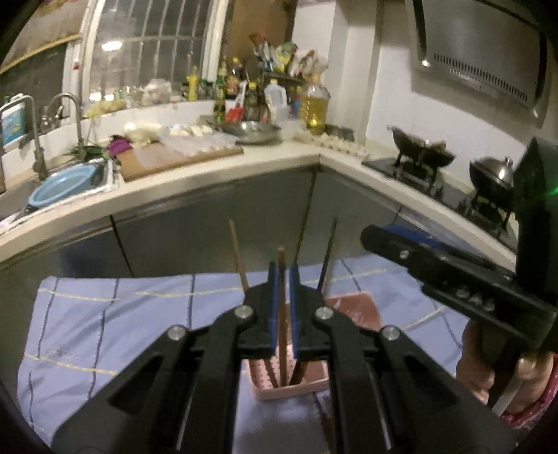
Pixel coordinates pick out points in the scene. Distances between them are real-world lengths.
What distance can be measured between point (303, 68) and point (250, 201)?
838 millimetres

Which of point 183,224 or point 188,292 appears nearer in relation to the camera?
point 188,292

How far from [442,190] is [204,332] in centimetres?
92.6

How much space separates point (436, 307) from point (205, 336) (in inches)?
19.62

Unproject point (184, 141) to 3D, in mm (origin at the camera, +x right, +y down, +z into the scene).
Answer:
(-316, -256, 608)

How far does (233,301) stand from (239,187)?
375 mm

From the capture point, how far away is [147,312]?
0.28 meters

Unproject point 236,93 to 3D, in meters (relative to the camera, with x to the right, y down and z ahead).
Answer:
(-0.243, -0.669, 0.969)

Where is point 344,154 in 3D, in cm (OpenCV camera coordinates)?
(26.1, -28.1, 86.3)

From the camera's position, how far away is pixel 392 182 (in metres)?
0.67

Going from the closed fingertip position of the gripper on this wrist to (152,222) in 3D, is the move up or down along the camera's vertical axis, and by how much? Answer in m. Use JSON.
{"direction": "up", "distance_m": 0.032}

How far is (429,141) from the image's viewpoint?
890mm

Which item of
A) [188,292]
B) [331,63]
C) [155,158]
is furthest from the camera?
[331,63]

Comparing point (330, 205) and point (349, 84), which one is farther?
point (349, 84)

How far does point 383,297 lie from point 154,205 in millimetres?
563

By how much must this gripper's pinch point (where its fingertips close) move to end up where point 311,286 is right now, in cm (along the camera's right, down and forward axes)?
(5.7, 9.2, 27.4)

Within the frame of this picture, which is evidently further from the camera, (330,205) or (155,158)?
(330,205)

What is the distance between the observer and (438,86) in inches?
28.64

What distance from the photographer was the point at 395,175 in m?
0.70

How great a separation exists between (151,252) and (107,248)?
0.430ft

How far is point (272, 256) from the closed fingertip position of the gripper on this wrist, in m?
0.81

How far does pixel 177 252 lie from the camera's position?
0.57m

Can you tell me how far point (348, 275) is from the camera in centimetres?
44.2

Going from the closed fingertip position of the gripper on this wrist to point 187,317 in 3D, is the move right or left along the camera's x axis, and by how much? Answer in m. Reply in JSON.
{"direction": "left", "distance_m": 0.152}

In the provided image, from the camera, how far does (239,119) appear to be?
3.001ft

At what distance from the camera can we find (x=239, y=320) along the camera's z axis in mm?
75

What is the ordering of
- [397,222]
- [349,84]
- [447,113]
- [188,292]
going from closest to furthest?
[188,292]
[397,222]
[447,113]
[349,84]
